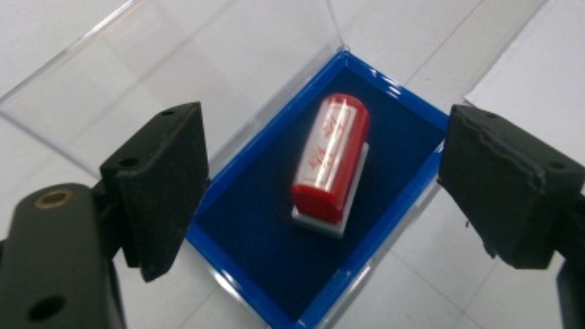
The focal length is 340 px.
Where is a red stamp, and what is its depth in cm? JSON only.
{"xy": [331, 161], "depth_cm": 13.6}
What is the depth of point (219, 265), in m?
0.16
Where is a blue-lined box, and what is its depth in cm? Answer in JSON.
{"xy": [252, 241], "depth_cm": 16.0}
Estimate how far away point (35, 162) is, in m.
0.20
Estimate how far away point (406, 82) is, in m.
0.20
